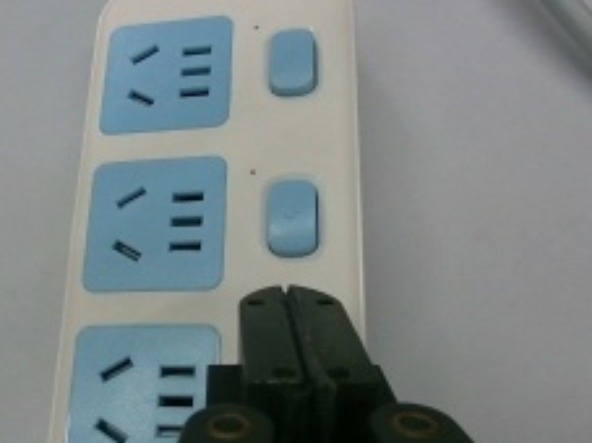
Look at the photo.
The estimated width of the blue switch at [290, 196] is 1.1 centimeters.
